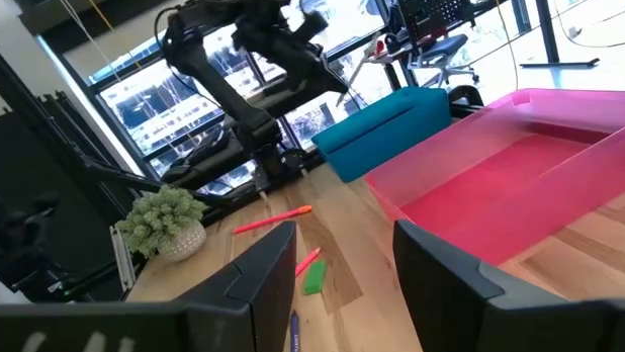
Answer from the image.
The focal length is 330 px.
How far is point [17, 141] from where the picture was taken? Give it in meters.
around 2.60m
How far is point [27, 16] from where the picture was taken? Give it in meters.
around 2.92m
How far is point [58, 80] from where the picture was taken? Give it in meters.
around 3.03m
